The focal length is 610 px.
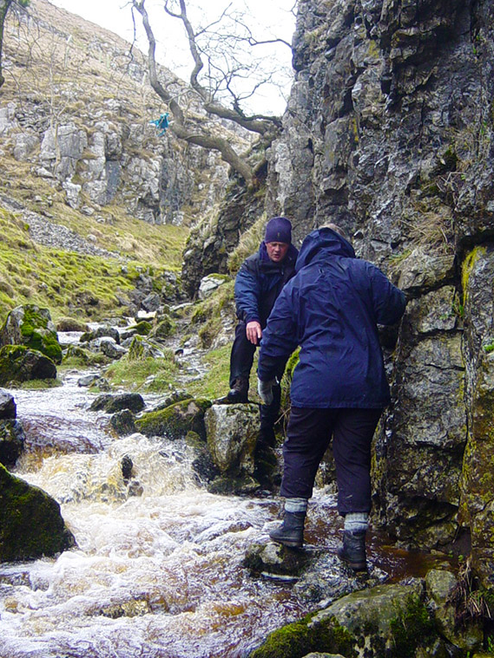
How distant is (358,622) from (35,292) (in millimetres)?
24902

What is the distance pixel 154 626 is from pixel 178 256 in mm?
47497

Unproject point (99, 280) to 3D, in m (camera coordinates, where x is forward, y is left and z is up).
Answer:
(33.61, 7.99, 2.65)

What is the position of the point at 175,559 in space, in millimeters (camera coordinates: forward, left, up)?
(5626, 644, -2099)

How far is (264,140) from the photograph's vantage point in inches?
852

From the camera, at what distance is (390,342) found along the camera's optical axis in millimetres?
6588

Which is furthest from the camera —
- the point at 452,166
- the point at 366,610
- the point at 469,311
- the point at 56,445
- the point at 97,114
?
the point at 97,114

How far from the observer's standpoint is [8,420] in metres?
8.84

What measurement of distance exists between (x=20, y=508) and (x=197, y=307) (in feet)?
44.8

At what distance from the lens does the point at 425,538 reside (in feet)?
18.3

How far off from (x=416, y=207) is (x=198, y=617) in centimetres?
539

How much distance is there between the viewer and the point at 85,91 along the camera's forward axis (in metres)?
65.4

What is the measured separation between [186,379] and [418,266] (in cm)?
768

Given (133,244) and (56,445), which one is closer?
(56,445)

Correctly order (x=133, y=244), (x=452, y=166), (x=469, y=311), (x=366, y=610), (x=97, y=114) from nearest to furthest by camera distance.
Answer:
(x=366, y=610), (x=469, y=311), (x=452, y=166), (x=133, y=244), (x=97, y=114)

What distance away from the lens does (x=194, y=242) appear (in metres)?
23.9

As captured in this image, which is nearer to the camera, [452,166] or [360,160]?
[452,166]

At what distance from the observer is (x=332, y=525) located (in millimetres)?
6225

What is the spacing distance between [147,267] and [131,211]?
55.5 feet

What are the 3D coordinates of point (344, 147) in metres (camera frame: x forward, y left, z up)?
(10.70, -1.72, 3.21)

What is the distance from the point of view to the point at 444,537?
18.0ft

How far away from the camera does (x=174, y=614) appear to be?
4.72 meters

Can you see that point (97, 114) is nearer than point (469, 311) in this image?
No
